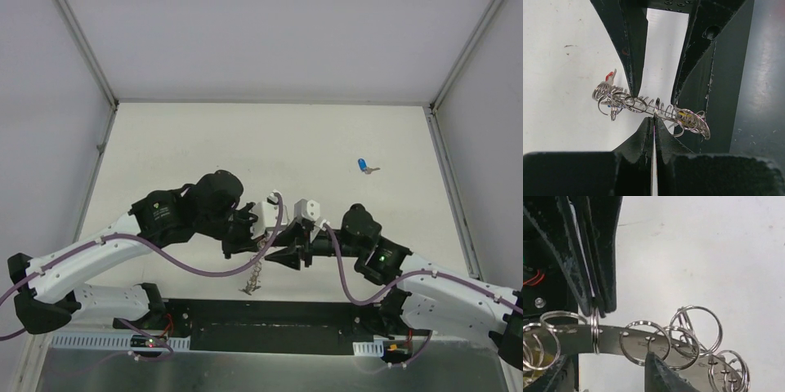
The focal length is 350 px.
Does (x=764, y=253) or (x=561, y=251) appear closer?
(x=561, y=251)

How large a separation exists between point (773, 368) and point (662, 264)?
0.188 m

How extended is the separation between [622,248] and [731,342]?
0.657 ft

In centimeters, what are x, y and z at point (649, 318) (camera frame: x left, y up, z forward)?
(0.6, -2.9, 41.1)

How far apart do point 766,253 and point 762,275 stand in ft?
0.125

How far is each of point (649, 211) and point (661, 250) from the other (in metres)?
0.085

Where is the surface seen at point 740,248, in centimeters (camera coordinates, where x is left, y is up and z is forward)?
(-11.0, 5.9, 47.4)

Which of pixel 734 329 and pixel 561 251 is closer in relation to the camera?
pixel 561 251

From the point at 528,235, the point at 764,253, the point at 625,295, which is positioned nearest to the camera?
the point at 528,235

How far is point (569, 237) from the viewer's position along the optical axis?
0.111 metres

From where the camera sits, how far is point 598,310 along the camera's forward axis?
0.142m

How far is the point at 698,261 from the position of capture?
465 mm

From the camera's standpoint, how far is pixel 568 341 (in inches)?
6.11

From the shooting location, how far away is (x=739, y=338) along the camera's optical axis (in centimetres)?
38.9

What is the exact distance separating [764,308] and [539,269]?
283 mm

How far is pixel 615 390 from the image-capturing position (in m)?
0.355

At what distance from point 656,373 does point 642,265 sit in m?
0.353

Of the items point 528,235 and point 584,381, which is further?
point 528,235

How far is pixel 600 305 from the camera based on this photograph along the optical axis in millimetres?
139

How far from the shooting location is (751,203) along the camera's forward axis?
530 mm

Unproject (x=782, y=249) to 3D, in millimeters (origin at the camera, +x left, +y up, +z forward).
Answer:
(-161, 56, 469)

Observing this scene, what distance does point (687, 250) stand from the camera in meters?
0.477

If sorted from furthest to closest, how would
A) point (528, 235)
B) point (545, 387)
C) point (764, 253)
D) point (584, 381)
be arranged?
1. point (764, 253)
2. point (528, 235)
3. point (584, 381)
4. point (545, 387)
